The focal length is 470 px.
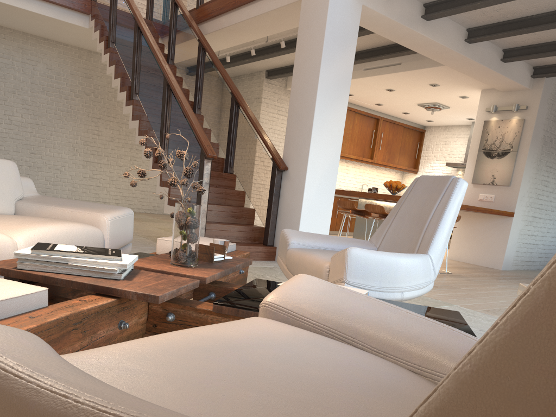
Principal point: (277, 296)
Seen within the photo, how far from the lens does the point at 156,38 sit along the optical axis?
25.0 ft

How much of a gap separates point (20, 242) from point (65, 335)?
133 centimetres

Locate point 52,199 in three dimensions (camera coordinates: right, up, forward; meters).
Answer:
(-1.63, 0.70, 3.43)

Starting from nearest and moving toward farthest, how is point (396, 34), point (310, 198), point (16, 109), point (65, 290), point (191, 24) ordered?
point (65, 290) → point (310, 198) → point (396, 34) → point (191, 24) → point (16, 109)

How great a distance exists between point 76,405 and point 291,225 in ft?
15.6

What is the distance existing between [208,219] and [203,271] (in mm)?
3382

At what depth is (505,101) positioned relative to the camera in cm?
745

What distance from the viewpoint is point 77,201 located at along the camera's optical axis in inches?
136

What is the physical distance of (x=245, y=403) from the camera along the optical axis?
74 cm

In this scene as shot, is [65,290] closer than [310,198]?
Yes

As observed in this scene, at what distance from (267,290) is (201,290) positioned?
14.5 inches

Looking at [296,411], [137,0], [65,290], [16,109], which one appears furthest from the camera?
[137,0]

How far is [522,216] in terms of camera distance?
758 cm

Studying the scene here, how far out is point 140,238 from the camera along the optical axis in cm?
592

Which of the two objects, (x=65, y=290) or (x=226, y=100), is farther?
(x=226, y=100)

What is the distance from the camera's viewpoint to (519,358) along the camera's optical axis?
1.22 ft

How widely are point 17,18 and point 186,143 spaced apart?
15.2 ft

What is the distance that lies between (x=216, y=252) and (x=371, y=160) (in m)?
9.25

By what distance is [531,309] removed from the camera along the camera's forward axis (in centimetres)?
37

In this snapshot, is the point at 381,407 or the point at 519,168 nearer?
the point at 381,407

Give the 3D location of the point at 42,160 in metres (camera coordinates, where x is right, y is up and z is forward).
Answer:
(-4.29, 2.47, 8.63)

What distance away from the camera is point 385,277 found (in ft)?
8.32

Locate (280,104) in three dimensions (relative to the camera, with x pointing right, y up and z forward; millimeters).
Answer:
(60, 3889, 9576)
